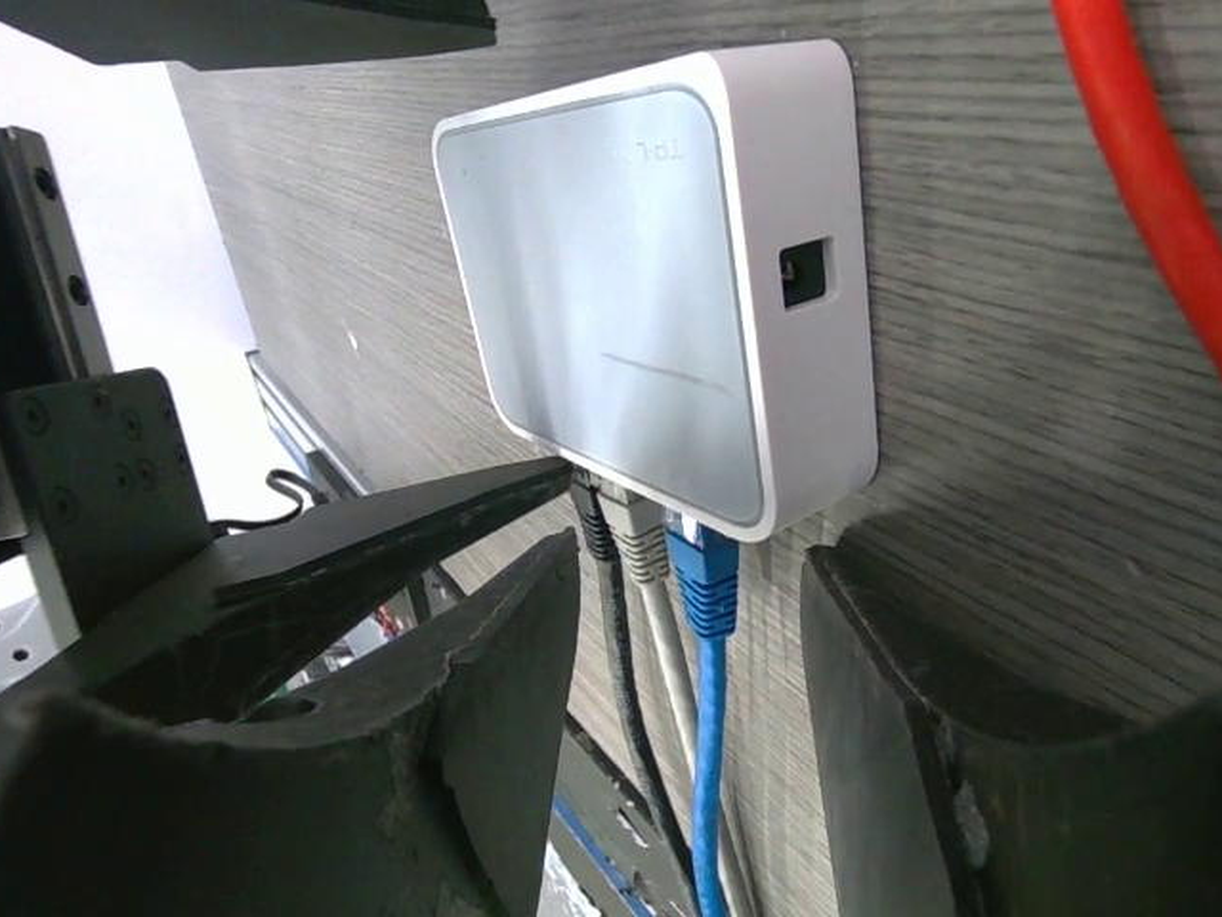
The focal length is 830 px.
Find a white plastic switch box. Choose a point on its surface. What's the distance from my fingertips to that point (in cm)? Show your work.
Where the fingertips would meet: pixel (680, 555), depth ≈ 14.9 cm
White plastic switch box: pixel (650, 190), depth ≈ 11.5 cm
Ahead = object depth - fingertip depth = 11.5 - 14.9 = -3.4 cm
Right of the fingertips ≈ -0.4 cm
Down from the fingertips ≈ -5.5 cm
Total distance = sqrt(ahead^2 + right^2 + down^2) = sqrt((-3.4)^2 + (-0.4)^2 + (-5.5)^2) = 6.5 cm
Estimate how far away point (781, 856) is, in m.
0.207
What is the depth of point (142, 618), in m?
0.133
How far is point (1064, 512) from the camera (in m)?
0.106
